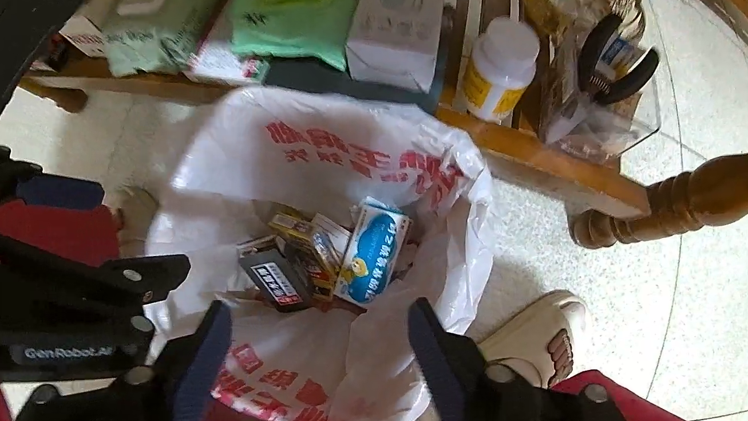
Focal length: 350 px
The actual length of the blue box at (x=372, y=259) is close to 11.4 centimetres.
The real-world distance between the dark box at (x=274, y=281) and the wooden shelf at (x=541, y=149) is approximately 29.9 centimetres.
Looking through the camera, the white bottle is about 20.2 centimetres away.
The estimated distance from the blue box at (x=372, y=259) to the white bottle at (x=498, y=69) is 24.1 centimetres.
